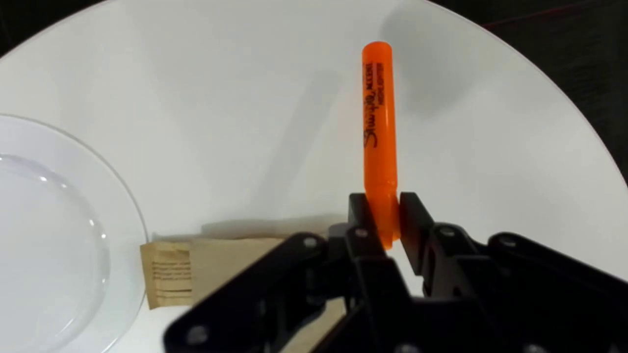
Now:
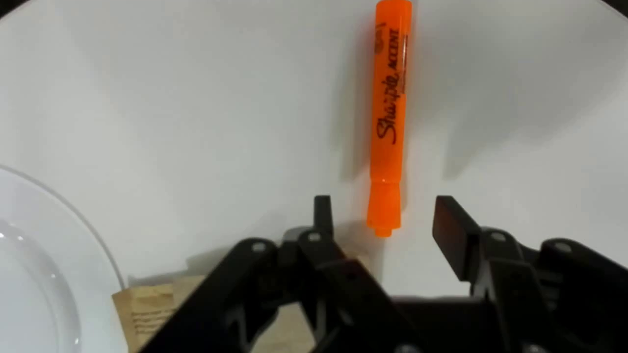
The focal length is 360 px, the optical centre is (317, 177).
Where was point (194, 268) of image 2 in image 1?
[207, 233]
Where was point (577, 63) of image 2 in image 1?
[522, 116]
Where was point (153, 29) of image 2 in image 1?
[201, 39]
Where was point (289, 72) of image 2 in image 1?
[304, 89]
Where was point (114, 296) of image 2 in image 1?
[141, 246]
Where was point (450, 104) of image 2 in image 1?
[424, 132]
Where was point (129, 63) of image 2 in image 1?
[178, 64]
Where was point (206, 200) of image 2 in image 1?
[224, 180]
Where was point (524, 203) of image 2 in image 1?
[468, 216]
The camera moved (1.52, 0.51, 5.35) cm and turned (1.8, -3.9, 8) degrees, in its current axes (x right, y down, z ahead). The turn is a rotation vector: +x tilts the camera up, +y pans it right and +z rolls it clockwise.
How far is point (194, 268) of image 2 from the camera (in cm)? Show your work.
In image 1: (207, 233)
Lens distortion: small
Without the rotation = (207, 233) rotated by (-1.8, 3.9, -8) degrees = (242, 256)
Parallax in x = 242 - 194 = 48 px
Pixels from centre = 242 - 317 = -75 px
Depth = (focal length * move right - pixels from centre * move ahead) / parallax = (360 * 1.52 - (-75) * 5.35) / 48 = (547.2 - (-401.25)) / 48 = 948.45 / 48 = 19.8 cm
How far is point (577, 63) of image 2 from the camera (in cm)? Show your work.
In image 1: (522, 116)
Lens distortion: small
Without the rotation = (522, 116) rotated by (-1.8, 3.9, -8) degrees = (544, 95)
Parallax in x = 544 - 577 = -33 px
Pixels from centre = 544 - 317 = 227 px
Depth = (focal length * move right - pixels from centre * move ahead) / parallax = (360 * 1.52 - 227 * 5.35) / (-33) = (547.2 - 1214.45) / (-33) = -667.25 / (-33) = 20.2 cm
